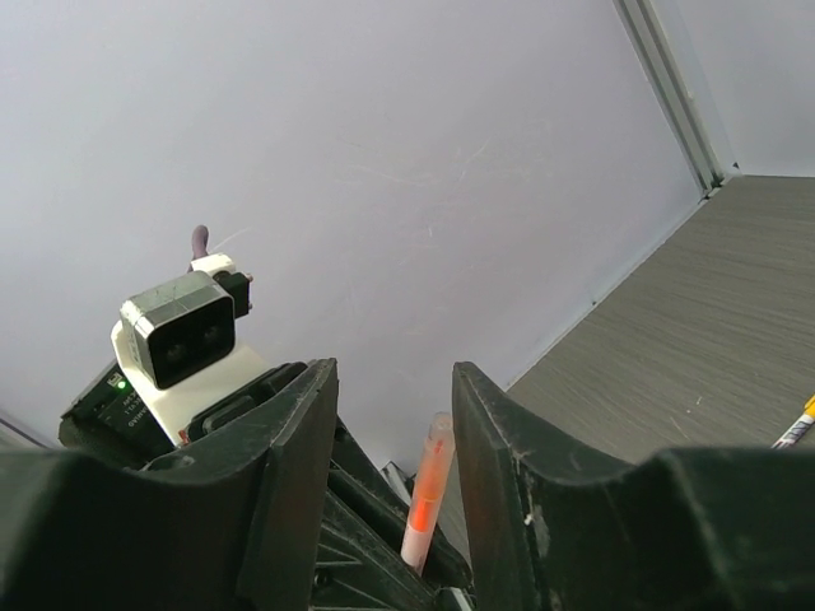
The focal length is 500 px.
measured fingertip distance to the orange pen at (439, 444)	2.6 centimetres.
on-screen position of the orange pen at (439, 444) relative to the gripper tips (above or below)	Below.
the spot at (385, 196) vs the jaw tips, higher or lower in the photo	Higher.
